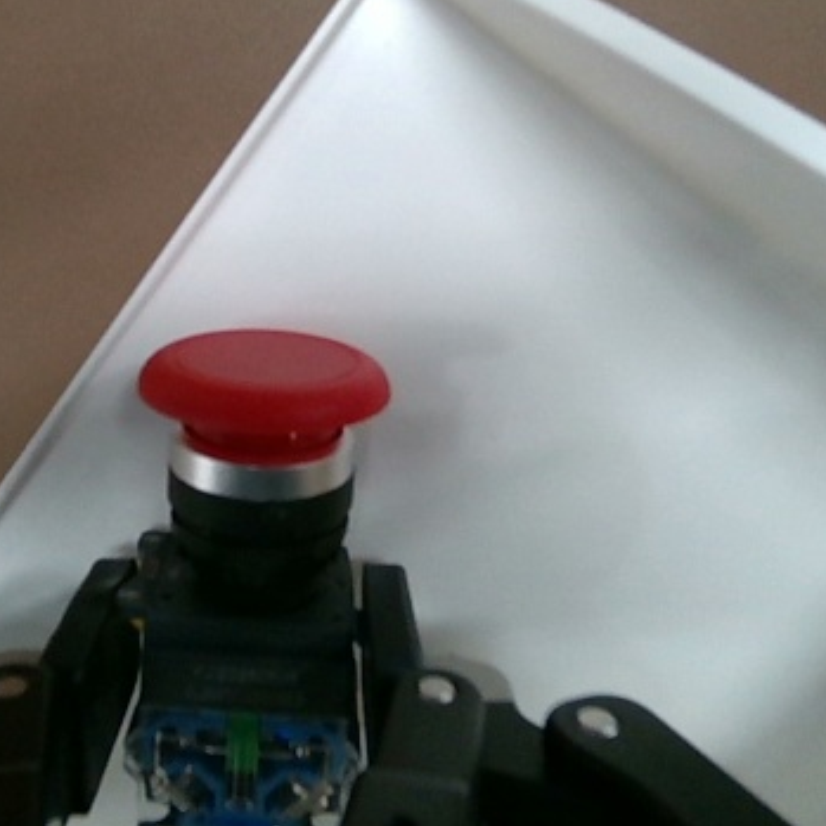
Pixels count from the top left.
(1) Length of the red-capped button? Tell me briefly.
Solution: Estimated 38 millimetres.
